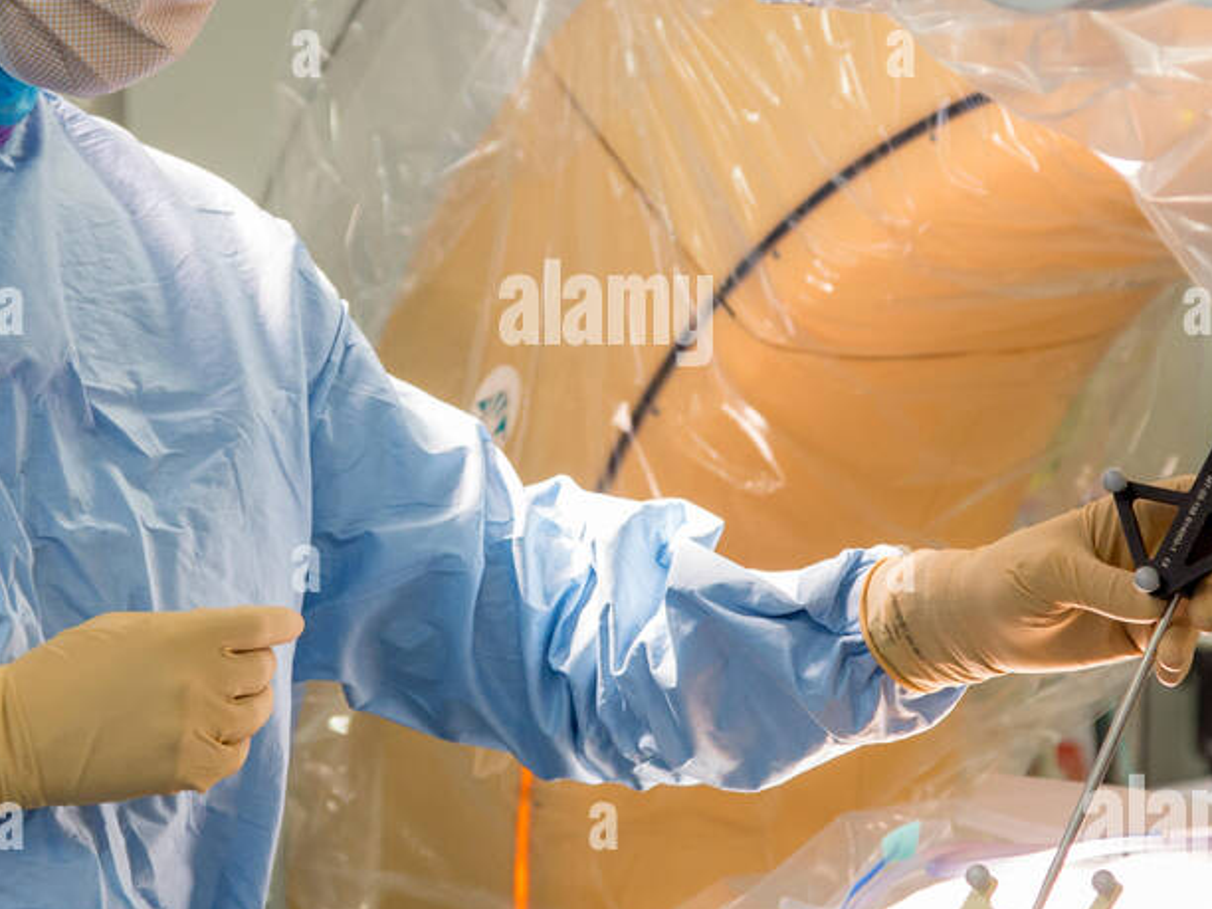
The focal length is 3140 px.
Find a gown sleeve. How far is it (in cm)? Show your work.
Position in the image: (563, 605)
Opposite edges: (315, 486), (908, 733)
Size in the image = sqrt((908 - 315)**2 + (733 - 486)**2) = 642 px
Physical size ~ 40.9 cm
Distance from the camera = focal length * physical size / size in the image = 3140 * 40.9 / 642 = 200.0 cm
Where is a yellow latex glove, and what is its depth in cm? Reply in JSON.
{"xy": [50, 725], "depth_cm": 166.0}
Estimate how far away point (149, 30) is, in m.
1.847
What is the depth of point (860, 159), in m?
2.176
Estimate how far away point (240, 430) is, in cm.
189.6
